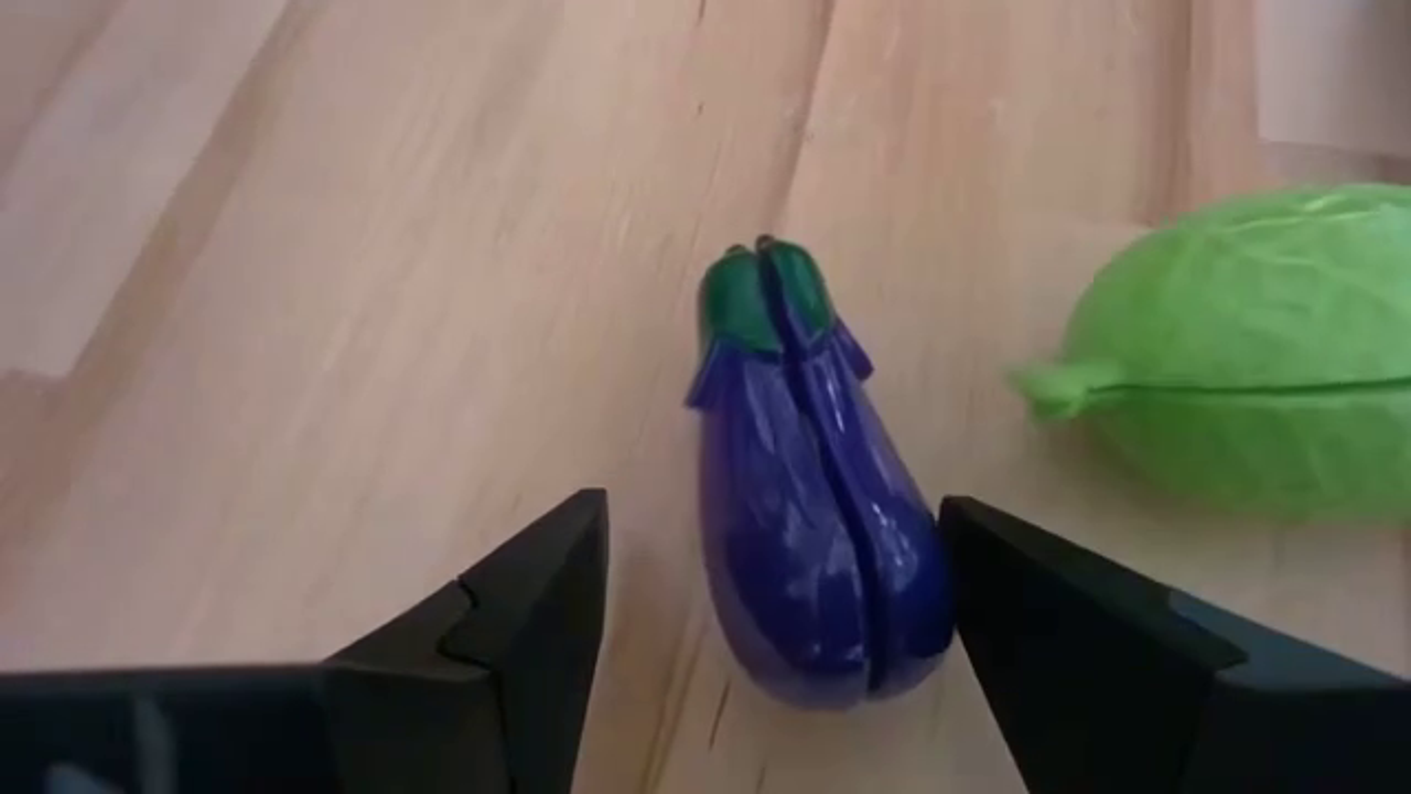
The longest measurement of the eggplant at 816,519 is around 7.2 cm.
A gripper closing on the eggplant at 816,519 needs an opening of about 3.0 cm.
